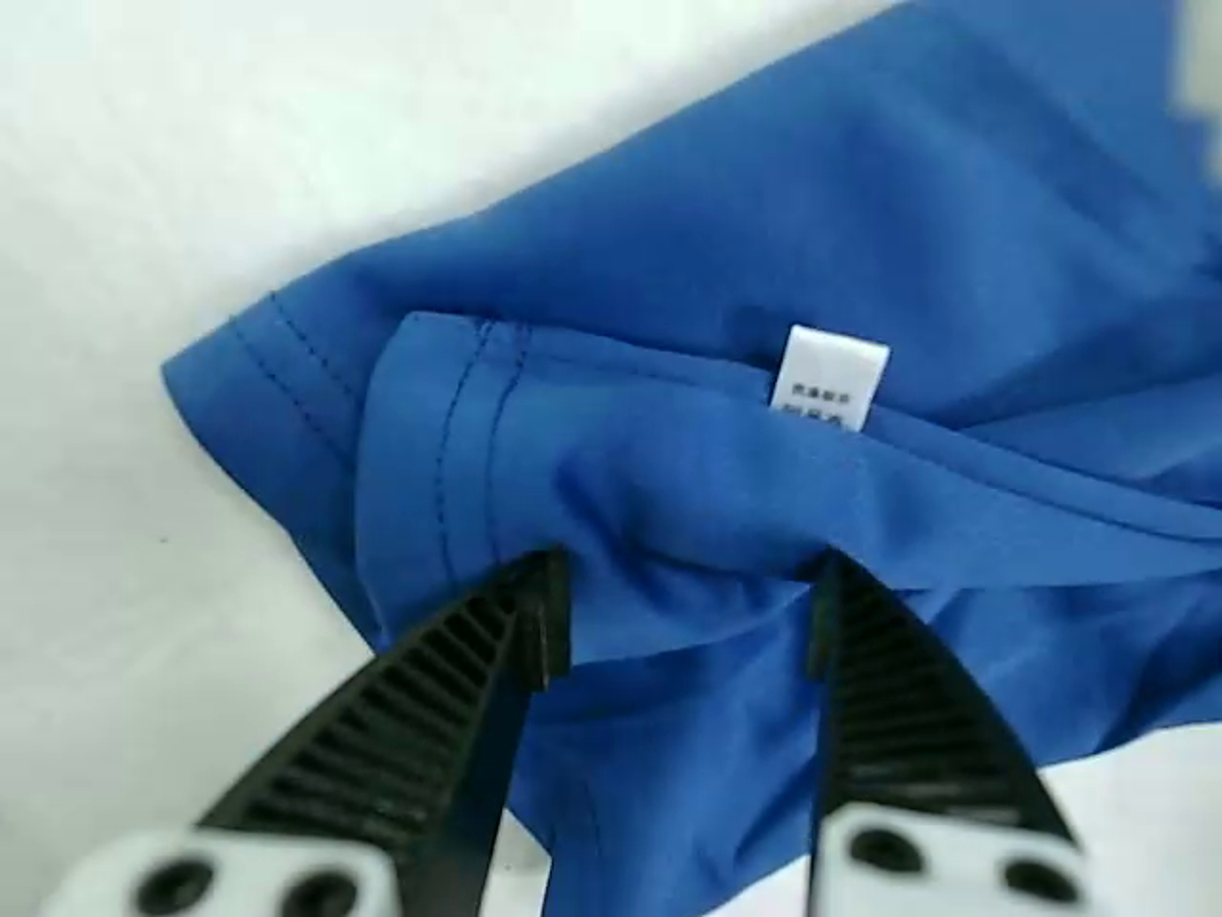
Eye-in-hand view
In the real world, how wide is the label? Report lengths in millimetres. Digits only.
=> 15
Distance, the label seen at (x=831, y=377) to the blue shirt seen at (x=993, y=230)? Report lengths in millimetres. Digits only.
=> 32
